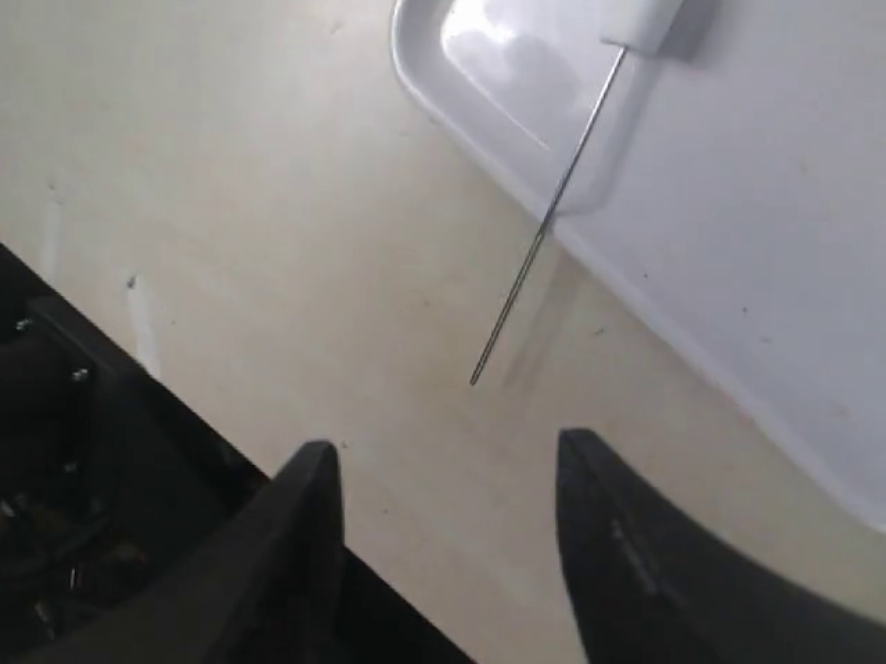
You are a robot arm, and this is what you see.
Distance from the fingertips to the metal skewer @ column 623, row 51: 17cm.
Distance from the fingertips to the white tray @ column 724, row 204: 14cm.
